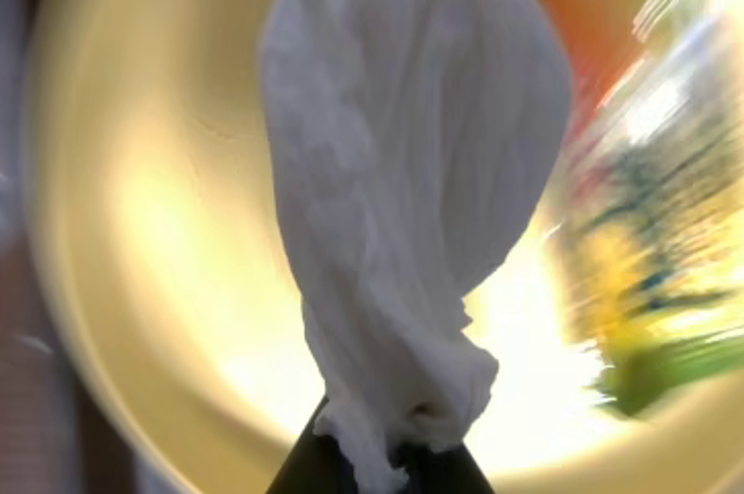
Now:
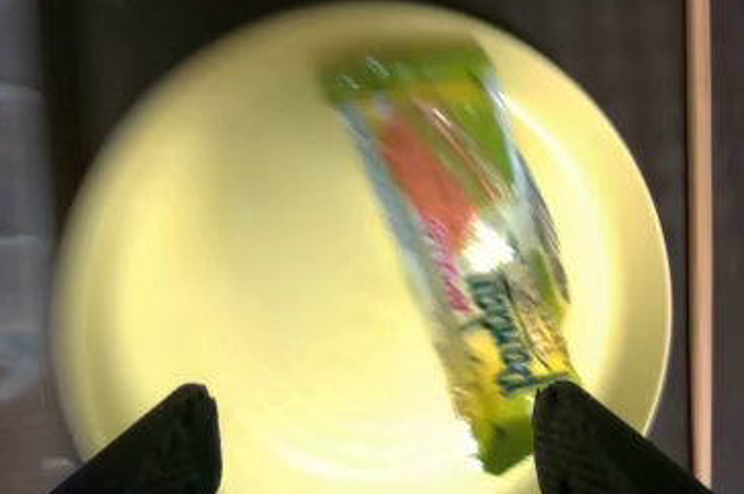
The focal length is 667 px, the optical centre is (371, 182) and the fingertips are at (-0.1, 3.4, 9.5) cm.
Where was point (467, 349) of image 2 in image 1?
[596, 251]
